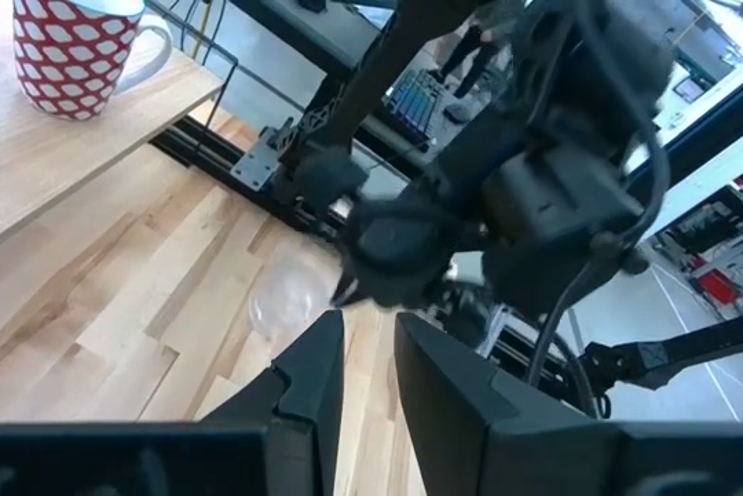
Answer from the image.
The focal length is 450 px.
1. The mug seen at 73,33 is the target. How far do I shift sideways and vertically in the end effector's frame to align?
0.196 m to the left, then 0.095 m up
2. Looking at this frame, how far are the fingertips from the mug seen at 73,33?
0.336 m
